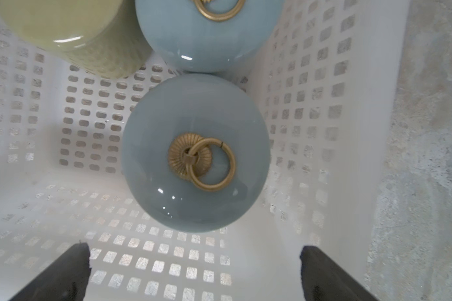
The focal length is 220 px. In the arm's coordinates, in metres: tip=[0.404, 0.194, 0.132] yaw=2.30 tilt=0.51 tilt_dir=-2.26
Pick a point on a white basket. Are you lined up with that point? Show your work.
White basket: at (7, 184)
Going straight down, the gripper lands at: (198, 233)
Error right in the picture ≈ -0.168 m
Error up in the picture ≈ 0.008 m
Picture right, in the arm's axes = (cos(yaw), sin(yaw)) = (cos(2.30), sin(2.30)) = (-0.666, 0.746)
Picture up, in the arm's axes = (-sin(yaw), cos(yaw)) = (-0.746, -0.666)
Move = error right × picture right + error up × picture up = -0.168 × (-0.666, 0.746) + 0.008 × (-0.746, -0.666) = (0.106, -0.131) m
Goal = tip + move = (0.404, 0.194) + (0.106, -0.131) = (0.510, 0.063) m
Length of the move = √(0.106² + (-0.131)²) = 0.169 m
Lined up (within 0.02 m)? 0.169 ≥ 0.02, so no
